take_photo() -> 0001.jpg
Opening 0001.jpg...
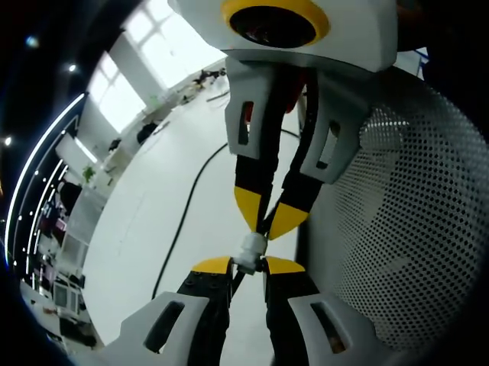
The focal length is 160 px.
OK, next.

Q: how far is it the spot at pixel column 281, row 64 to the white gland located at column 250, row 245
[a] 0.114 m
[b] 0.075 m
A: [a]
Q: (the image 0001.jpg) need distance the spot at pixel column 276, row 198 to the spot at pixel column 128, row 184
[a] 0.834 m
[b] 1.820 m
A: [a]
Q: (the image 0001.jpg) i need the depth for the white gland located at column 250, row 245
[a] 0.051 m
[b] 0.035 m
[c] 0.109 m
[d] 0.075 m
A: [c]
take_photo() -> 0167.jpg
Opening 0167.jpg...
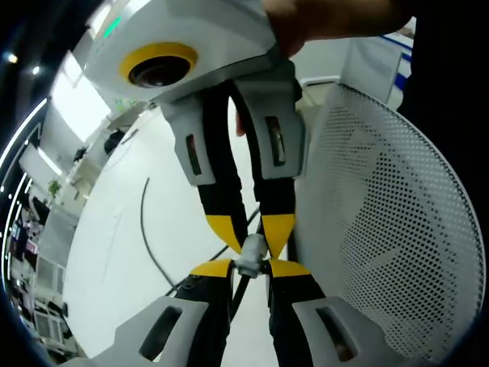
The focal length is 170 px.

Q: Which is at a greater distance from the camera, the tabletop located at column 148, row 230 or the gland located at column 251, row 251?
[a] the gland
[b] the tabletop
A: [b]
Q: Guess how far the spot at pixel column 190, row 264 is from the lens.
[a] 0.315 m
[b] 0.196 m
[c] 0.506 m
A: [a]
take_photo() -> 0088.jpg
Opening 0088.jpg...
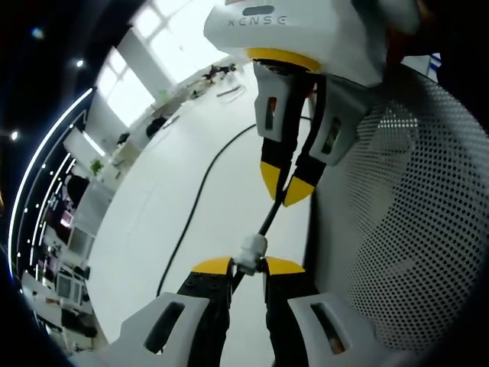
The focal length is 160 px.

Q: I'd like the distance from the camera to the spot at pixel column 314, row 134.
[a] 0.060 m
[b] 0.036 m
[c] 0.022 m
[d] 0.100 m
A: [d]
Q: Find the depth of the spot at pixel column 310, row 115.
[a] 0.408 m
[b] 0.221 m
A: [a]
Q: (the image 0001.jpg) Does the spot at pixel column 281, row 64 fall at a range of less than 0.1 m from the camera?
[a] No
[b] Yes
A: [b]
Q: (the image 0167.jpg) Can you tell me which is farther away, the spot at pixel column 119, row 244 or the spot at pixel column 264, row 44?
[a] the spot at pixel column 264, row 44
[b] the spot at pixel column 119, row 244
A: [b]
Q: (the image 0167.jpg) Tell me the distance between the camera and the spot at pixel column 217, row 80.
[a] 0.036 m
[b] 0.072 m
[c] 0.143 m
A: [b]
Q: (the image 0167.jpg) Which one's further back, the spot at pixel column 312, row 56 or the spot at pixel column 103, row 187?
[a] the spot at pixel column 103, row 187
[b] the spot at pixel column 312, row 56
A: [b]
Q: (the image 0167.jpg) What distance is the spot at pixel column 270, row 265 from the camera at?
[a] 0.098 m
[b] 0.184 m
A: [a]
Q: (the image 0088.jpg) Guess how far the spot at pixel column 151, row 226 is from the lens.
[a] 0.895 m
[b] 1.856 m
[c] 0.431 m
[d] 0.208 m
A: [c]
